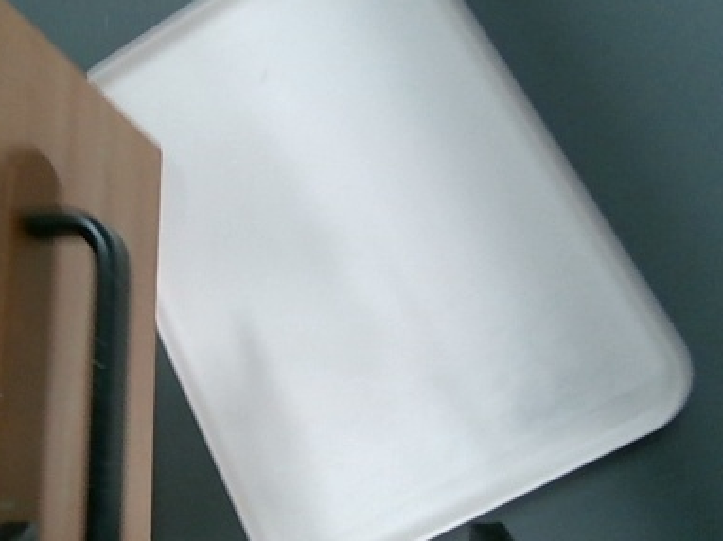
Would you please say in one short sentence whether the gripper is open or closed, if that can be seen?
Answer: It isn't possible to tell, because the gripper is not clearly visible in this view.
Tell me how far it is between the point at (209, 502) and the thin black handle at (106, 398). Measure in cm. Format: JSON
Answer: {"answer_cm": 31.4}
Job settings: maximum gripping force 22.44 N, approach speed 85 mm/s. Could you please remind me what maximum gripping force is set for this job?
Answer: 22.44 N
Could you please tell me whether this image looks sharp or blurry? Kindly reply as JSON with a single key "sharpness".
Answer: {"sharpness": "blurry"}
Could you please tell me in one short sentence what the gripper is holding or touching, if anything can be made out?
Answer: Nothing can clearly be seen being held or touched by the gripper.
